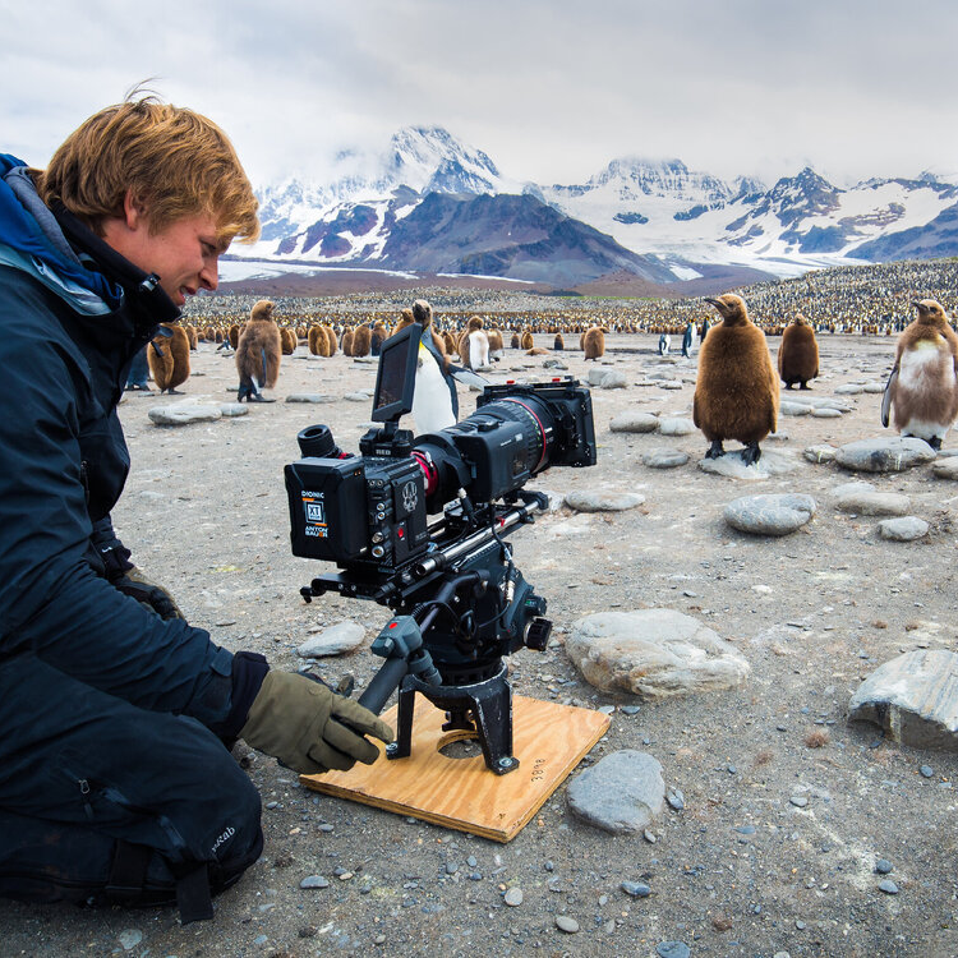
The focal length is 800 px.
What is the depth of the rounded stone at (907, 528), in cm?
444.5
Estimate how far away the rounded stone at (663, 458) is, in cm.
654.7
